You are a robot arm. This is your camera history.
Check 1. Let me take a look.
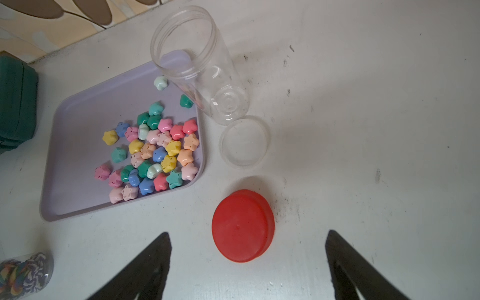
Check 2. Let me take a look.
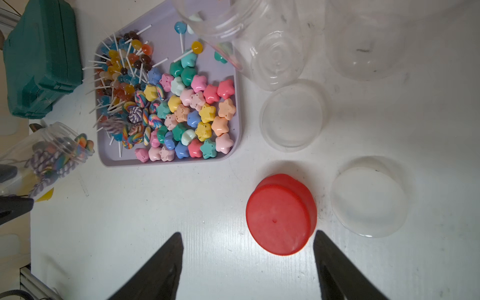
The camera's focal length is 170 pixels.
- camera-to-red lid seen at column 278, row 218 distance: 16.0cm
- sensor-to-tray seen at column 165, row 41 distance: 26.0cm
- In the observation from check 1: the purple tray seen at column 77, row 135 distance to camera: 32.3cm
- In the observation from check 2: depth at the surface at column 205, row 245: 23.3cm
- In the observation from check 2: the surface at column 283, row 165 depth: 18.8cm
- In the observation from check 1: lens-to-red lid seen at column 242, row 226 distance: 18.2cm
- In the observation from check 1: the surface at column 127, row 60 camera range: 34.8cm
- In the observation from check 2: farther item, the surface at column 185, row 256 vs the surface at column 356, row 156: the surface at column 185, row 256
